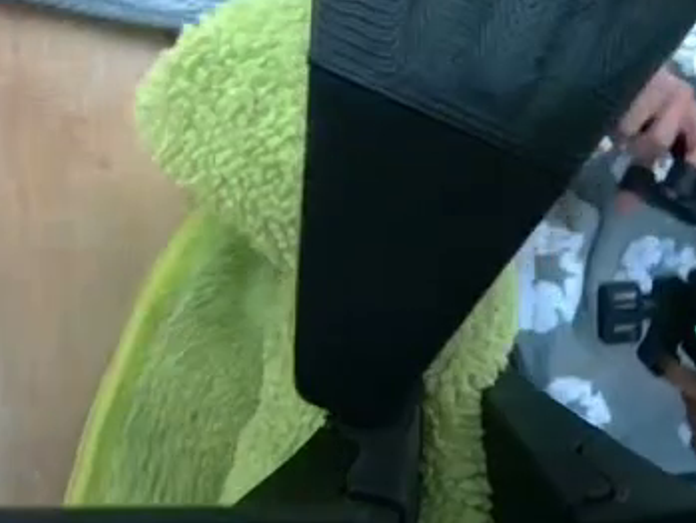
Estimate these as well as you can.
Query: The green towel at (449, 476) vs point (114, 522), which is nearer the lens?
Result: point (114, 522)
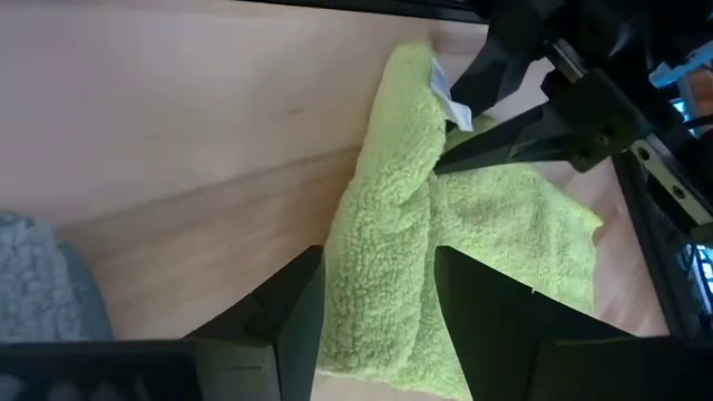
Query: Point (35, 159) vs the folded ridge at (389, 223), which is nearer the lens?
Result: point (35, 159)
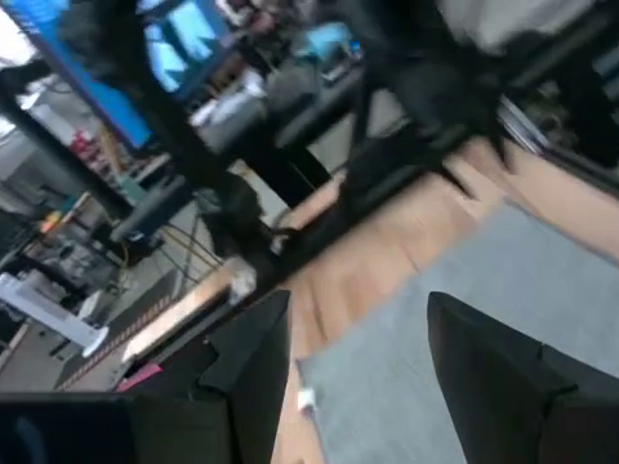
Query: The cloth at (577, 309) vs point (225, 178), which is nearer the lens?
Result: the cloth at (577, 309)
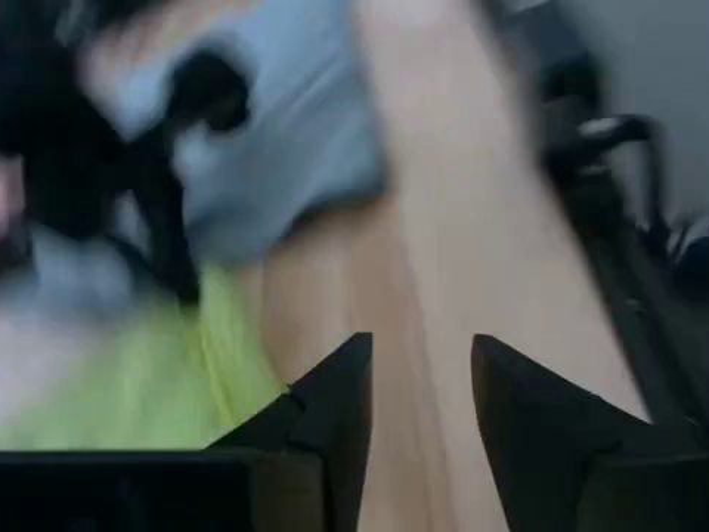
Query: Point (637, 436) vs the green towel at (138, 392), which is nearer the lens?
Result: point (637, 436)
